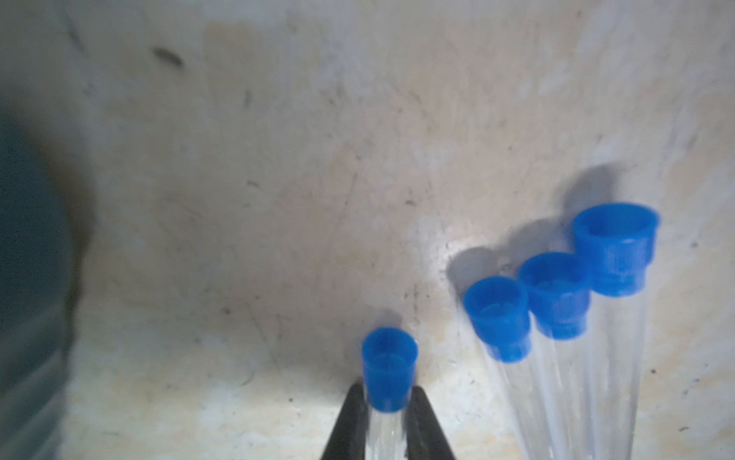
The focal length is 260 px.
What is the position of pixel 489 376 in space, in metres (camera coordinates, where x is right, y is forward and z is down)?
(0.043, 0.089, 0.048)

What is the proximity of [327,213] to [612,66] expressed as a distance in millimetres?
67

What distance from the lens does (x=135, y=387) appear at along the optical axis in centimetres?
7.9

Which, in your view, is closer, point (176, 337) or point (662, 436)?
point (176, 337)

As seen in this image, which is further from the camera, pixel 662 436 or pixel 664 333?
pixel 662 436

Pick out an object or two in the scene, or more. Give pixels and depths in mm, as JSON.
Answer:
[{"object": "blue cap", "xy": [389, 357], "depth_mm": 76}]

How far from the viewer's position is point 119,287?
0.066m

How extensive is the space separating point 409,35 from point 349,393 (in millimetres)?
90

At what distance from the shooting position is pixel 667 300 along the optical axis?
82mm

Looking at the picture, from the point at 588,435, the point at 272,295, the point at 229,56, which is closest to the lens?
the point at 229,56

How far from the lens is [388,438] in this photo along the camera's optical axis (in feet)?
0.300

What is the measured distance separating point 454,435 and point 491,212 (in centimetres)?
8.9

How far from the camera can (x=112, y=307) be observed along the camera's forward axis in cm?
6.8

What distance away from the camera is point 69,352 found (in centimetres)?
7.2

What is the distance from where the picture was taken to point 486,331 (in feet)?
0.219

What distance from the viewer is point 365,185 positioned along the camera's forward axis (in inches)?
2.39

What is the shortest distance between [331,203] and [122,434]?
10.2cm

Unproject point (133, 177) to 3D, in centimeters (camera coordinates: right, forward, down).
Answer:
(-4.8, 5.7, -1.0)
